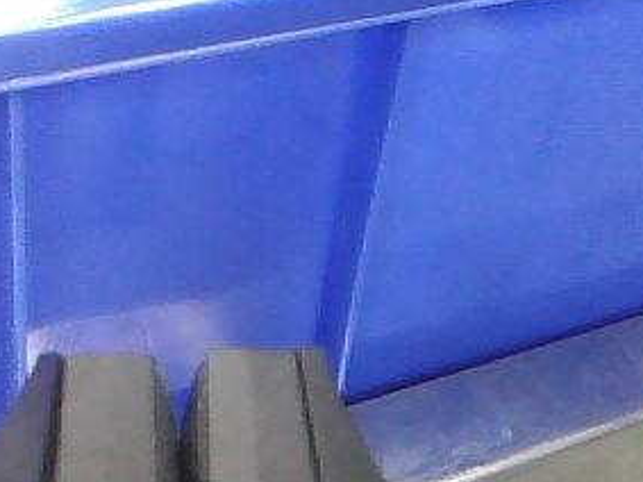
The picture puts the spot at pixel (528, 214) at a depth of 35.4cm.
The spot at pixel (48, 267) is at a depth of 26.9cm.
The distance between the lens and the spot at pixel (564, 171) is 35.0cm.
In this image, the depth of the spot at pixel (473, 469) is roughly 34.5cm.
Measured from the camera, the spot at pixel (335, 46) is 27.2cm away.
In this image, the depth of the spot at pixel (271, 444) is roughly 10.2cm.
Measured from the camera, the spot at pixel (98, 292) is 28.4cm away.
